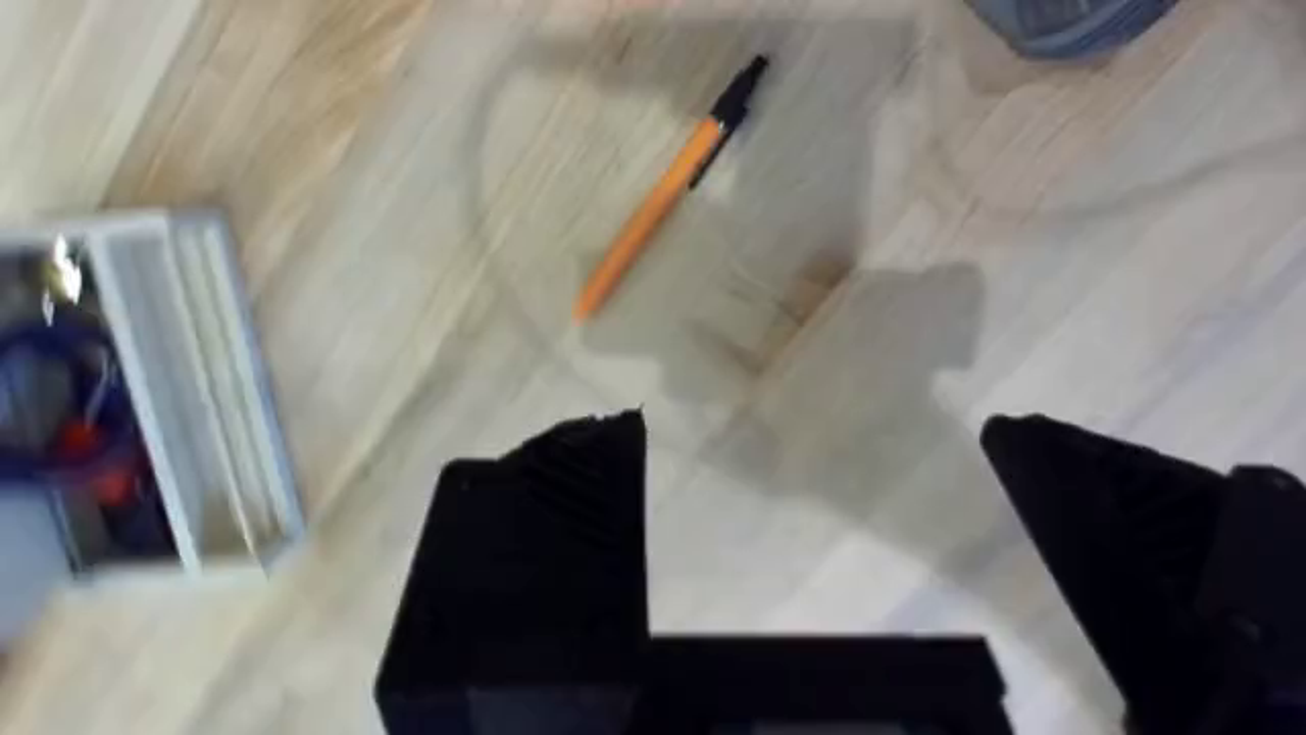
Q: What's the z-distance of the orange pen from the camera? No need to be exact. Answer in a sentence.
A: The camera is 0.34 m from the orange pen.
